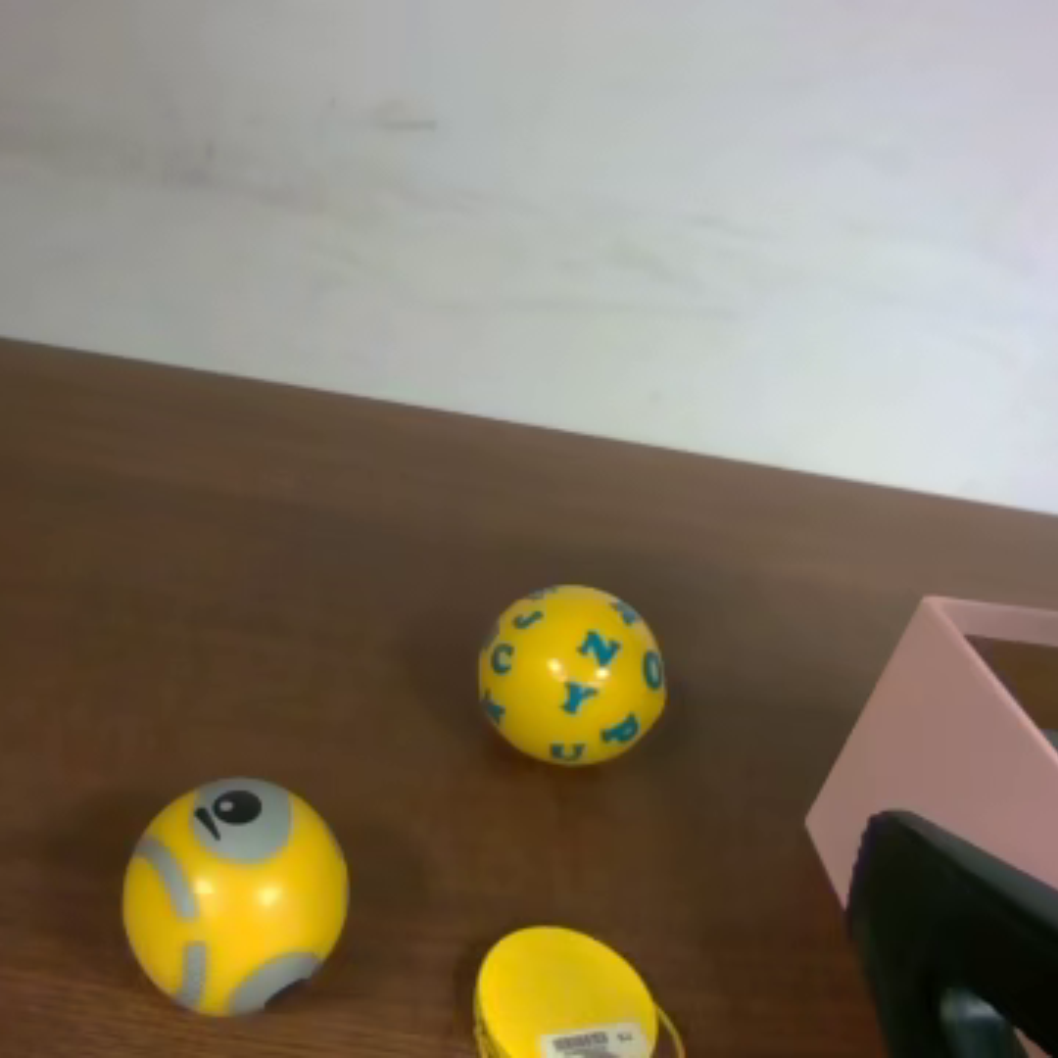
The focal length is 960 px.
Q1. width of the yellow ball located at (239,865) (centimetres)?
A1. 5.6 centimetres.

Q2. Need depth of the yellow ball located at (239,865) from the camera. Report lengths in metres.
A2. 0.227 metres.

